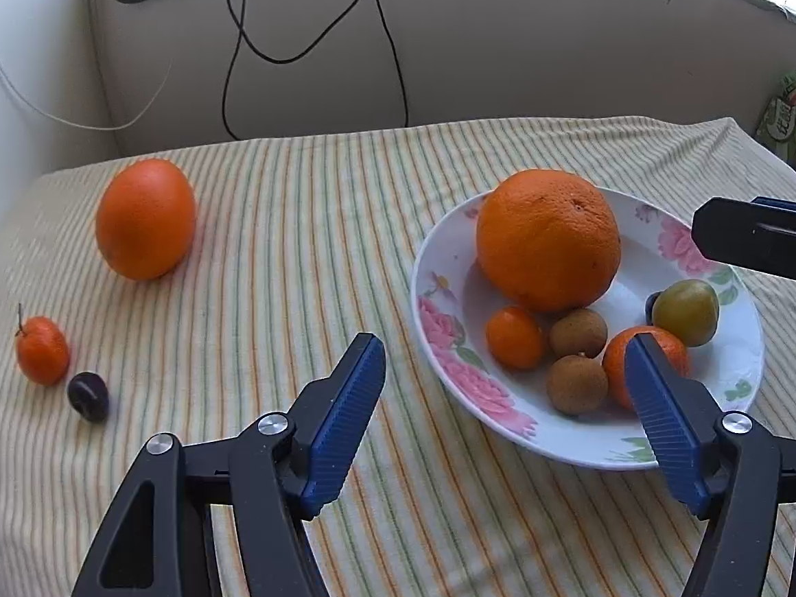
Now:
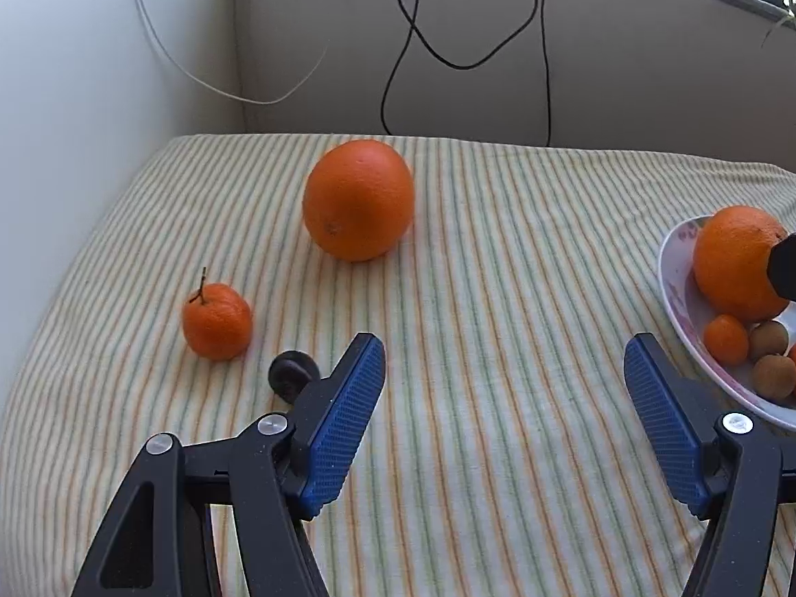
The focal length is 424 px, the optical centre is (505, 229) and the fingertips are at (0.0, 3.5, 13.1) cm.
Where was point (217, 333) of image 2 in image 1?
[36, 362]
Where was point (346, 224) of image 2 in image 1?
[121, 247]
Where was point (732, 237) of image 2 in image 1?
[504, 211]
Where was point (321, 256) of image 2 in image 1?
[122, 278]
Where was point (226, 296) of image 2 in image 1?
[40, 327]
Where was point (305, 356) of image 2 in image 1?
[94, 376]
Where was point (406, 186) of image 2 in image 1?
[180, 200]
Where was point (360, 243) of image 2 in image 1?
[137, 264]
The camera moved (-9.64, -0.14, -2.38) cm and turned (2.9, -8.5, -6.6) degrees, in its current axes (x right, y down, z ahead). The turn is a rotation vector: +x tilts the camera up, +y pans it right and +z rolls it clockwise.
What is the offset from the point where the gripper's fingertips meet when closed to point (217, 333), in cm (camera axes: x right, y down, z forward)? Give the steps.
In image 1: (36, 362)
Lens distortion: too large to triangulate
Estimated depth: about 15.6 cm
Right of the camera: about -13.1 cm
Down from the camera: about 4.7 cm
From the fingertips = (right, down, depth) - fingertips = (-13.1, 4.7, 15.6) - (0.0, 3.5, 13.1) = (-13.1, 1.2, 2.5) cm
Between the fingers? no
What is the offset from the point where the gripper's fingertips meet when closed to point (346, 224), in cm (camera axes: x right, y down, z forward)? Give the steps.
In image 1: (121, 247)
Lens distortion: too large to triangulate
Estimated depth: about 20.5 cm
Right of the camera: about -8.1 cm
Down from the camera: about -0.3 cm
From the fingertips = (right, down, depth) - fingertips = (-8.1, -0.3, 20.5) - (0.0, 3.5, 13.1) = (-8.1, -3.8, 7.4) cm
Between the fingers? no
